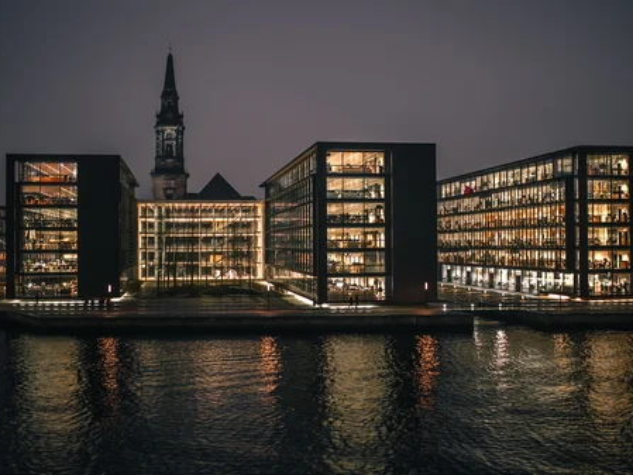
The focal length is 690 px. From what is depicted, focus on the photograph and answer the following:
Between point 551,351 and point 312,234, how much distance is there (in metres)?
30.2

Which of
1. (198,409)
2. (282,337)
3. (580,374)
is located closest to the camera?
(198,409)

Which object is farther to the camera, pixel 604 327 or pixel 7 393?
pixel 604 327

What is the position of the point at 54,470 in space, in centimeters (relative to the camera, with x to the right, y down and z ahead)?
(-1063, 943, 2789)

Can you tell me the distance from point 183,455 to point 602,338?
40067mm

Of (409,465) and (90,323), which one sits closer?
(409,465)

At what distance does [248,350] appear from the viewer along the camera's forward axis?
51.5m

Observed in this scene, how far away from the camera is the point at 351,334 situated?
58.7 m

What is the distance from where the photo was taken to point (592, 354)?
166 feet

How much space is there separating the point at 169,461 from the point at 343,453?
7382mm

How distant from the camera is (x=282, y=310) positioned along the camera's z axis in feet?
218

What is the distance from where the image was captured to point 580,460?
2925 cm

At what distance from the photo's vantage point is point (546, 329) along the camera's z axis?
6152 centimetres

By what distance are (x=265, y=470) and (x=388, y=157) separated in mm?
48464

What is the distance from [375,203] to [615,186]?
29.4 metres

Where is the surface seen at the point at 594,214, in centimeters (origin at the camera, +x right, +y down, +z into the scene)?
(3204, -260, 7986)

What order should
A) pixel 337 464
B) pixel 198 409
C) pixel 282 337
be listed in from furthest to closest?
1. pixel 282 337
2. pixel 198 409
3. pixel 337 464

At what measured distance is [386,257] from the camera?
71.8 m

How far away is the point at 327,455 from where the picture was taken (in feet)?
96.9

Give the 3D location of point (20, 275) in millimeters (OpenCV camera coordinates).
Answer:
(-32631, 4198, 75829)

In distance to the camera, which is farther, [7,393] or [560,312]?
[560,312]

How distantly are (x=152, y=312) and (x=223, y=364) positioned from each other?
21.6 m

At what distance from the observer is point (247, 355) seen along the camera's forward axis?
162 feet
